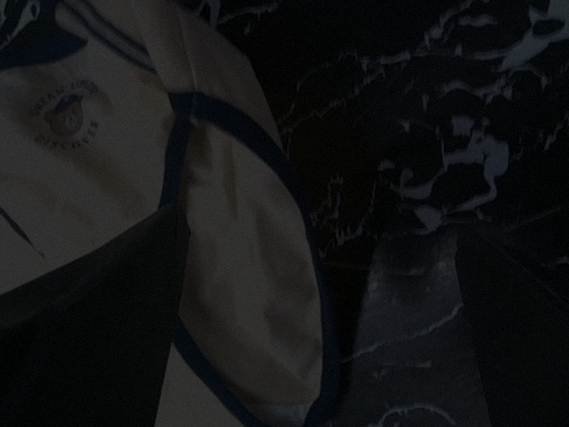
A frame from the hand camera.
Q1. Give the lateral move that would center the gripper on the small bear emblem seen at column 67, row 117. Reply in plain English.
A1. Relative to the jaws, the side-to-side position of the small bear emblem seen at column 67, row 117 is 0.117m left.

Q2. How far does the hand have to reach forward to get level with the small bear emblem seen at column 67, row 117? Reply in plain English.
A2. In the gripper's forward direction, the gap from the tips to the small bear emblem seen at column 67, row 117 measures 0.100m.

